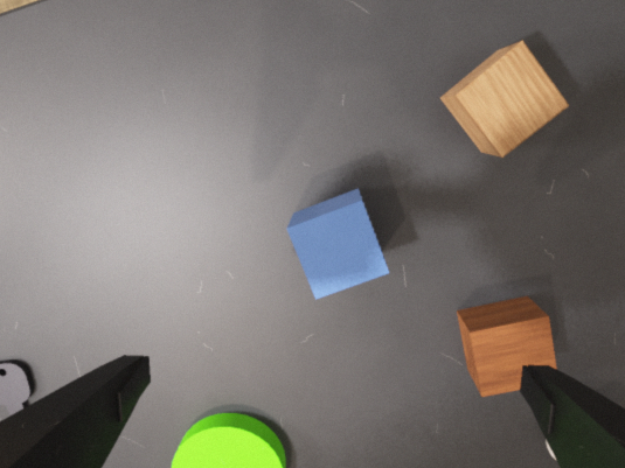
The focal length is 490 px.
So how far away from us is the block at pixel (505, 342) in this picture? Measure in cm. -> 19.9
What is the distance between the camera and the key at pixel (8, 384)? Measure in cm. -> 23.6
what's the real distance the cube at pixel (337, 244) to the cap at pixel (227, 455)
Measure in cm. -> 12.0
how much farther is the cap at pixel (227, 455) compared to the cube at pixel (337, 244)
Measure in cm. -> 4.6
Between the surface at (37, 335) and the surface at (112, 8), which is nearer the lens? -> surface at (112, 8)
